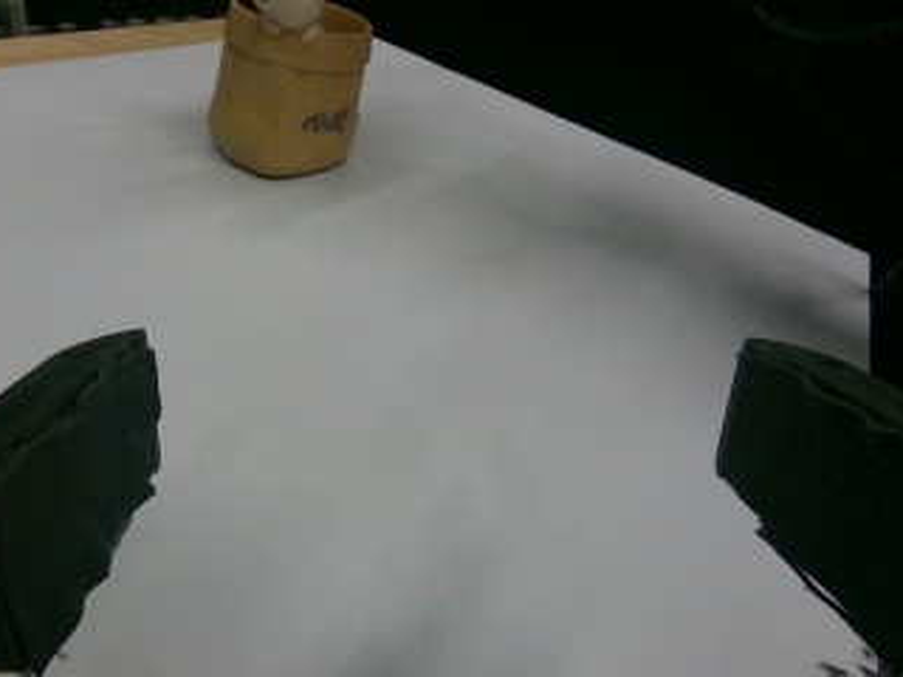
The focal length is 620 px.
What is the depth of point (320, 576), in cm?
17.1
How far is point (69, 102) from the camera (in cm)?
35.7
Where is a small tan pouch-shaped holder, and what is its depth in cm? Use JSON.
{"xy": [283, 119], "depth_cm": 31.6}
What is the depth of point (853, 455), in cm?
6.9
